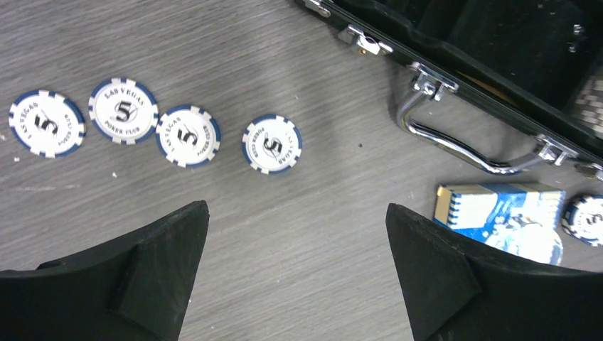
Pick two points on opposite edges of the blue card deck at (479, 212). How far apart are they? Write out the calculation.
Actual span ≈ 9.4 cm
Edges: (435, 206), (556, 225)
Span in pixels = √((556 - 435)² + (225 - 206)²) = 122 px
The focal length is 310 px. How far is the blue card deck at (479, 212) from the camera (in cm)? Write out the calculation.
Distance from the camera = focal length · actual span / span in pixels = 310 · 9.4 / 122 = 23.9 cm
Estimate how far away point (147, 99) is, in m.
0.187
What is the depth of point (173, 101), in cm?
19.3
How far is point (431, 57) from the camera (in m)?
0.174
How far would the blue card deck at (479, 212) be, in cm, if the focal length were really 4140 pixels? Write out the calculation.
Distance from the camera = focal length · actual span / span in pixels = 4140 · 9.4 / 122 = 319.0 cm
